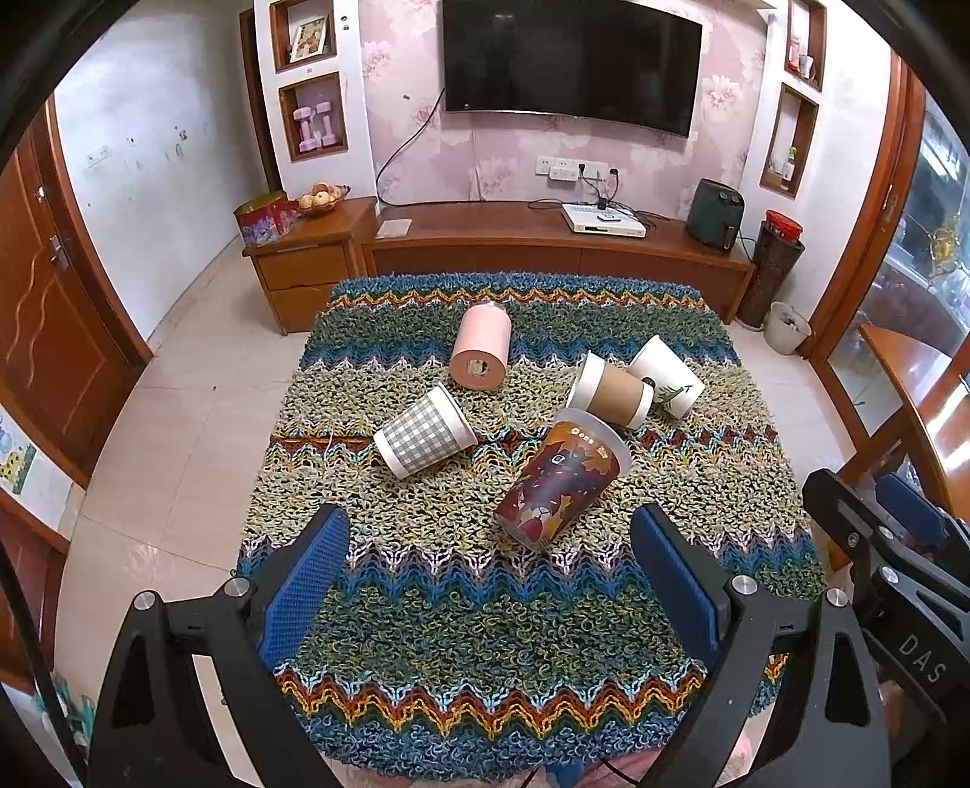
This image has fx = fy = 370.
**Question:** Would carrying the wooden TV cabinet near (546, 243) to the brown-sleeved cup near (613, 391) move it farther from the camera or closer to the camera?
A) closer B) farther
**Answer:** A

**Question:** In this photo, which way must the woven zigzag table cover near (485, 637) travel vertically to reach the brown-sleeved cup near (613, 391): up or down?
A) up B) down
**Answer:** A

**Question:** Is the brown-sleeved cup near (613, 391) sitting left or right of the grey checked cup near (425, 431) in the photo?
A) left B) right
**Answer:** B

**Question:** Does the grey checked cup near (425, 431) have a width above 0.1 m?
A) No B) Yes
**Answer:** A

**Question:** Relative to where the grey checked cup near (425, 431) is, is the wooden TV cabinet near (546, 243) closer to the lens or farther from it?
A) farther B) closer
**Answer:** A

